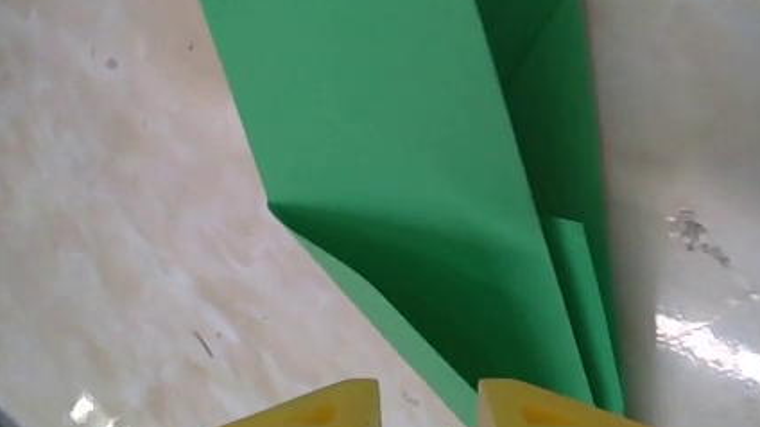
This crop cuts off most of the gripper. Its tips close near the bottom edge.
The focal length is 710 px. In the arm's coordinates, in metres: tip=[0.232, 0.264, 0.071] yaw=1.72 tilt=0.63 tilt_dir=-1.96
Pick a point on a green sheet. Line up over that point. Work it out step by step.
Green sheet: at (400, 34)
Going straight down, the gripper lands at: (548, 314)
Gap right in the image ≈ -0.024 m
Gap up in the image ≈ 0.050 m
Image right, in the arm's axes = (cos(yaw), sin(yaw)) = (cos(1.72), sin(1.72)) = (-0.149, 0.989)
Image up, in the arm's axes = (-sin(yaw), cos(yaw)) = (-0.989, -0.149)
Move = gap right × image right + gap up × image up = -0.024 × (-0.149, 0.989) + 0.050 × (-0.989, -0.149) = (-0.046, -0.031) m
Target = tip + move = (0.232, 0.264) + (-0.046, -0.031) = (0.186, 0.233) m
Length of the move = √((-0.046)² + (-0.031)²) = 0.055 m
Lined up to begin with (within 0.02 m)? 0.055 ≥ 0.02, so no
